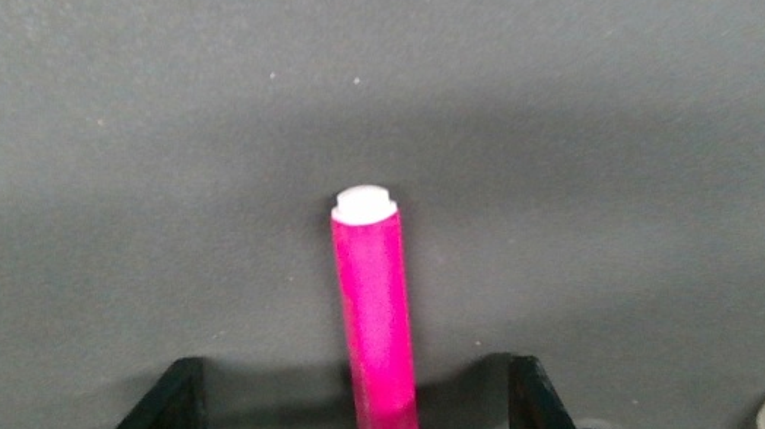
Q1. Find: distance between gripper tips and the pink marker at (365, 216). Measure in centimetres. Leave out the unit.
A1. 6.5

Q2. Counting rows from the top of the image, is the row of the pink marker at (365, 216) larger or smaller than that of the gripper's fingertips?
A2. smaller

